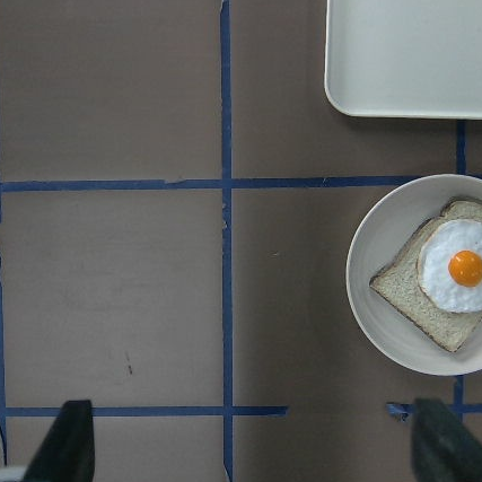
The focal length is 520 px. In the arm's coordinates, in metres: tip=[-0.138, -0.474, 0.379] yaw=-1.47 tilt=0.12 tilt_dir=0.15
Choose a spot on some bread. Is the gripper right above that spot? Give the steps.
Bread: at (448, 330)
Going straight down, the gripper lands at: (225, 284)
Error right in the image ≈ 0.220 m
Error up in the image ≈ -0.047 m
Image right, in the arm's axes = (cos(yaw), sin(yaw)) = (cos(-1.47), sin(-1.47)) = (0.101, -0.995)
Image up, in the arm's axes = (-sin(yaw), cos(yaw)) = (0.995, 0.101)
Move = error right * image right + error up * image up = 0.220 * (0.101, -0.995) + (-0.047) * (0.995, 0.101) = (-0.025, -0.224) m
Target = tip + move = (-0.138, -0.474) + (-0.025, -0.224) = (-0.163, -0.698) m
Length of the move = sqrt((-0.025)^2 + (-0.224)^2) = 0.225 m
Lined up (within 0.02 m)? 0.225 >= 0.02, so no
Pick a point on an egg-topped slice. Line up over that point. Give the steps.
Egg-topped slice: at (464, 262)
Going straight down, the gripper lands at: (225, 284)
Error right in the image ≈ 0.231 m
Error up in the image ≈ 0.020 m
Image right, in the arm's axes = (cos(yaw), sin(yaw)) = (cos(-1.47), sin(-1.47)) = (0.101, -0.995)
Image up, in the arm's axes = (-sin(yaw), cos(yaw)) = (0.995, 0.101)
Move = error right * image right + error up * image up = 0.231 * (0.101, -0.995) + 0.020 * (0.995, 0.101) = (0.043, -0.228) m
Target = tip + move = (-0.138, -0.474) + (0.043, -0.228) = (-0.095, -0.702) m
Length of the move = sqrt(0.043^2 + (-0.228)^2) = 0.232 m
Lined up before moving (within 0.02 m)? 0.232 >= 0.02, so no
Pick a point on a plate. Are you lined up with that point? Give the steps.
Plate: at (419, 200)
Going straight down, the gripper lands at: (225, 284)
Error right in the image ≈ 0.196 m
Error up in the image ≈ 0.083 m
Image right, in the arm's axes = (cos(yaw), sin(yaw)) = (cos(-1.47), sin(-1.47)) = (0.101, -0.995)
Image up, in the arm's axes = (-sin(yaw), cos(yaw)) = (0.995, 0.101)
Move = error right * image right + error up * image up = 0.196 * (0.101, -0.995) + 0.083 * (0.995, 0.101) = (0.102, -0.187) m
Target = tip + move = (-0.138, -0.474) + (0.102, -0.187) = (-0.036, -0.661) m
Length of the move = sqrt(0.102^2 + (-0.187)^2) = 0.213 m
Lined up (within 0.02 m)? 0.213 >= 0.02, so no
